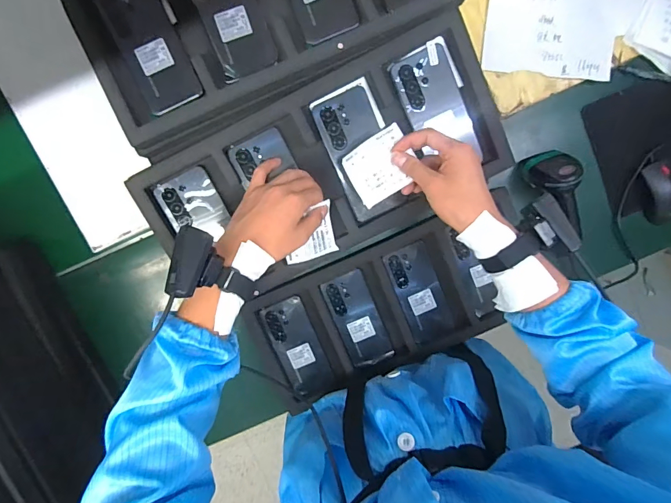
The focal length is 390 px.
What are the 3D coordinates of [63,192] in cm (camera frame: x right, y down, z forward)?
(-44.3, -9.6, 61.5)

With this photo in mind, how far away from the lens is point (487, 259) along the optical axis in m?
0.447

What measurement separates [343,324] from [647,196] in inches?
21.95

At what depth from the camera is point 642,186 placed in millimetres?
685

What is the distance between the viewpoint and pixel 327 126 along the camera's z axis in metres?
0.523

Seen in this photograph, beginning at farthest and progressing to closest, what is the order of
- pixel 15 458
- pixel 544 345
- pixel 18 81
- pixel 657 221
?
pixel 657 221 → pixel 18 81 → pixel 15 458 → pixel 544 345

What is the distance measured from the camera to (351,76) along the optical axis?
51.0 centimetres

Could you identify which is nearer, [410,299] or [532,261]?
[532,261]

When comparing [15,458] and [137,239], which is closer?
[15,458]

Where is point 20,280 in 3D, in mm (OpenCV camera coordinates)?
(-474, 43, 564)

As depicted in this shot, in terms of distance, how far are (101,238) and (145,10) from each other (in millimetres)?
353

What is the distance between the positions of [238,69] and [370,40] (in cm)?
17.7

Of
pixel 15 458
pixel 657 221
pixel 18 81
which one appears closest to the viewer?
pixel 15 458

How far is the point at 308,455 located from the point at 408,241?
0.360m

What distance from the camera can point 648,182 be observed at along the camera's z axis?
681 millimetres

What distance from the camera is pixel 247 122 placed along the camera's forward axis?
20.17 inches

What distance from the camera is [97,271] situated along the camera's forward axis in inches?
25.21

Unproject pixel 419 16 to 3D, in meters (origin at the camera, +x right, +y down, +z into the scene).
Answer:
(0.107, -0.301, 0.504)

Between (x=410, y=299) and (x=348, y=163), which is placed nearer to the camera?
(x=348, y=163)

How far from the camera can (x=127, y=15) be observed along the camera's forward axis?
49.0 cm

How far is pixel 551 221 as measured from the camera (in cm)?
43.9

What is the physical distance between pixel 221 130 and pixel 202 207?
106 mm

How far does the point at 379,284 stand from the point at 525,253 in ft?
0.903
